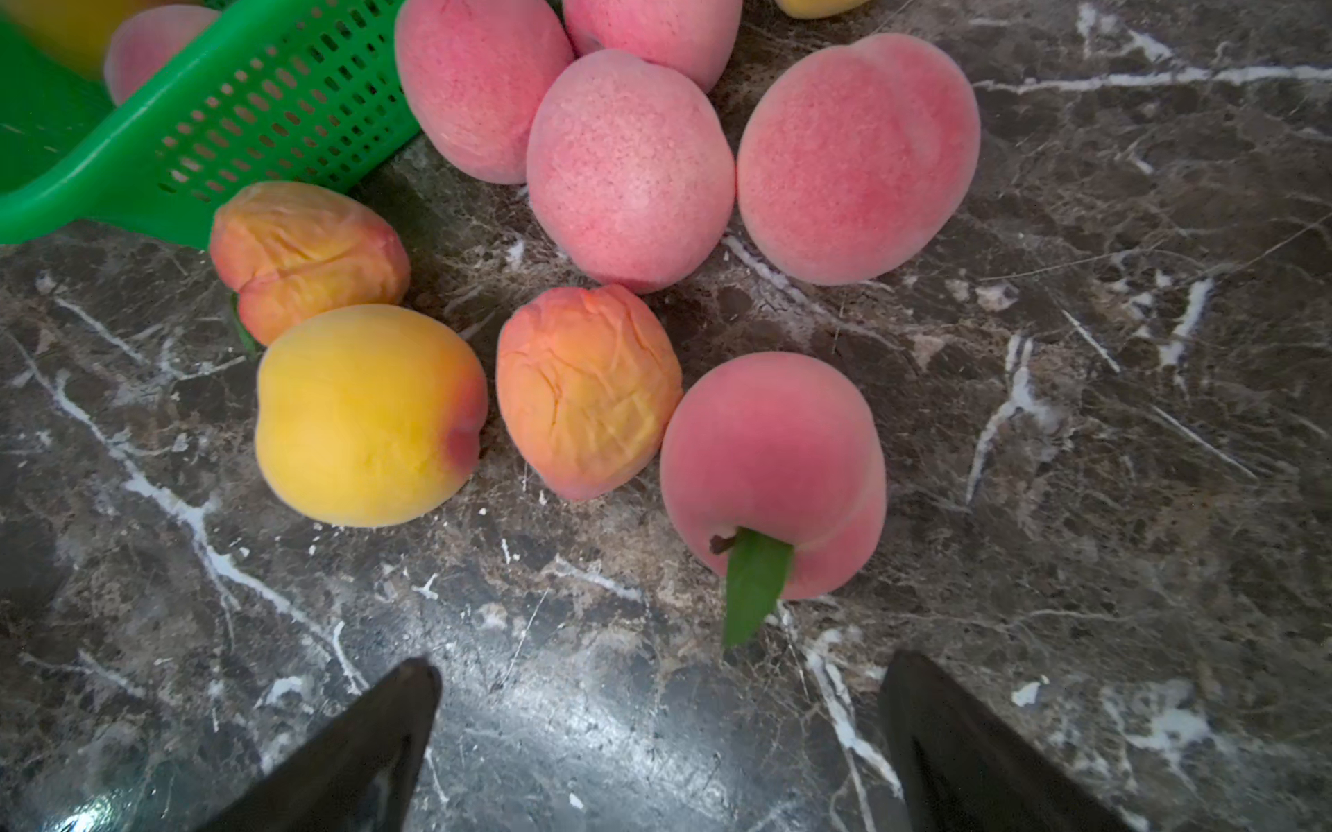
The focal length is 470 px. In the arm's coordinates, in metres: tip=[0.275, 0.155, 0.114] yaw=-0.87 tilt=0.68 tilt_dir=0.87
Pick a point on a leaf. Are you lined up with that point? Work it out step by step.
Leaf: pixel (760, 556)
Where the gripper would land if it went straight down: (700, 594)
Error right in the picture: about 0.022 m
Error up in the picture: about 0.020 m
Picture right, in the arm's axes = (cos(yaw), sin(yaw)) = (cos(-0.87), sin(-0.87)) = (0.645, -0.764)
Picture up, in the arm's axes = (-sin(yaw), cos(yaw)) = (0.764, 0.645)
Move = error right * picture right + error up * picture up = 0.022 * (0.645, -0.764) + 0.020 * (0.764, 0.645) = (0.029, -0.004) m
New position = tip + move = (0.275, 0.155) + (0.029, -0.004) = (0.304, 0.151) m
Distance to move = sqrt(0.029^2 + (-0.004)^2) = 0.029 m
Lined up (within 0.02 m)? 0.029 >= 0.02, so no
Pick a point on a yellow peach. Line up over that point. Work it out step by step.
Yellow peach: pixel (372, 383)
Where the gripper would land if it went straight down: (700, 594)
Error right in the picture: about -0.107 m
Error up in the picture: about 0.072 m
Picture right, in the arm's axes = (cos(yaw), sin(yaw)) = (cos(-0.87), sin(-0.87)) = (0.645, -0.764)
Picture up, in the arm's axes = (-sin(yaw), cos(yaw)) = (0.764, 0.645)
Move = error right * picture right + error up * picture up = -0.107 * (0.645, -0.764) + 0.072 * (0.764, 0.645) = (-0.014, 0.128) m
New position = tip + move = (0.275, 0.155) + (-0.014, 0.128) = (0.261, 0.283) m
Distance to move = sqrt((-0.014)^2 + 0.128^2) = 0.129 m
Already lined up (within 0.02 m)? 0.129 >= 0.02, so no
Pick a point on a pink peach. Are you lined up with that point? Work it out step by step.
Pink peach: pixel (862, 134)
Where the gripper would land if it went straight down: (700, 594)
Error right in the picture: about 0.056 m
Error up in the picture: about 0.138 m
Picture right, in the arm's axes = (cos(yaw), sin(yaw)) = (cos(-0.87), sin(-0.87)) = (0.645, -0.764)
Picture up, in the arm's axes = (-sin(yaw), cos(yaw)) = (0.764, 0.645)
Move = error right * picture right + error up * picture up = 0.056 * (0.645, -0.764) + 0.138 * (0.764, 0.645) = (0.142, 0.046) m
New position = tip + move = (0.275, 0.155) + (0.142, 0.046) = (0.417, 0.201) m
Distance to move = sqrt(0.142^2 + 0.046^2) = 0.149 m
Lined up (within 0.02 m)? 0.149 >= 0.02, so no
